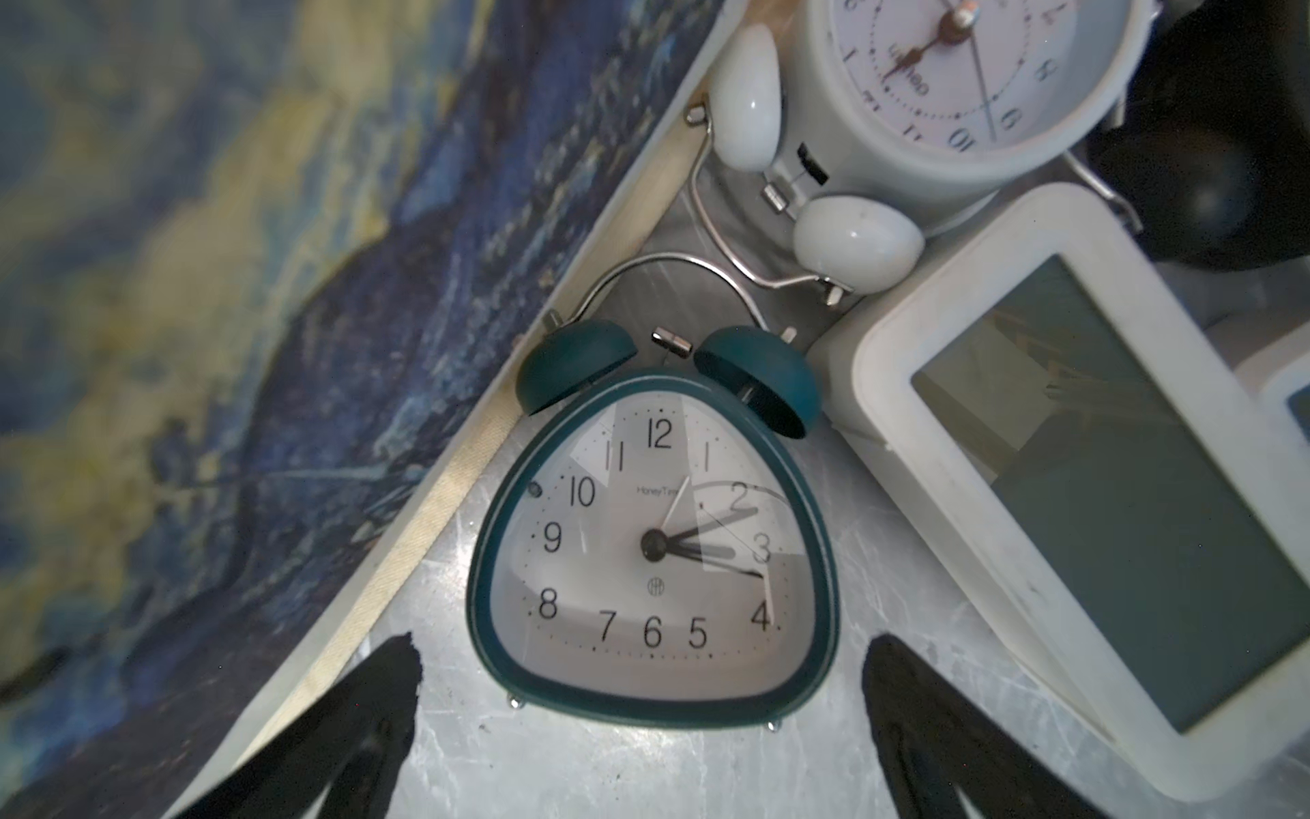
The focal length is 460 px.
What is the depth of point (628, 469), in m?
0.12
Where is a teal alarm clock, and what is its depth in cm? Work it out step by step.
Pixel: (652, 578)
Edge pixels: (499, 490), (809, 490)
Span in the image = 809 - 499 = 310 px
Actual span ≈ 7.3 cm
Distance = focal length · actual span / span in the image = 460 · 7.3 / 310 = 10.8 cm
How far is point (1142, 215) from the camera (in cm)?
12.8
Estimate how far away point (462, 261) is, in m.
0.06
